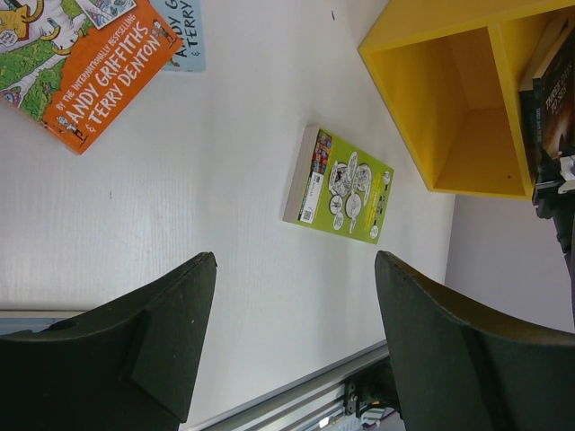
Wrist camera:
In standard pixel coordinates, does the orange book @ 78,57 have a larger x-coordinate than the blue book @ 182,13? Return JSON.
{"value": "no"}
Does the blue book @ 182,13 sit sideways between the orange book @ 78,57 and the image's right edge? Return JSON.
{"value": "yes"}
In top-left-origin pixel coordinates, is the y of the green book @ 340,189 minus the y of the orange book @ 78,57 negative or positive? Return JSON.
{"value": "positive"}
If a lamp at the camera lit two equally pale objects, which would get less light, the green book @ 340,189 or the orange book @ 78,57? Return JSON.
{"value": "the green book"}
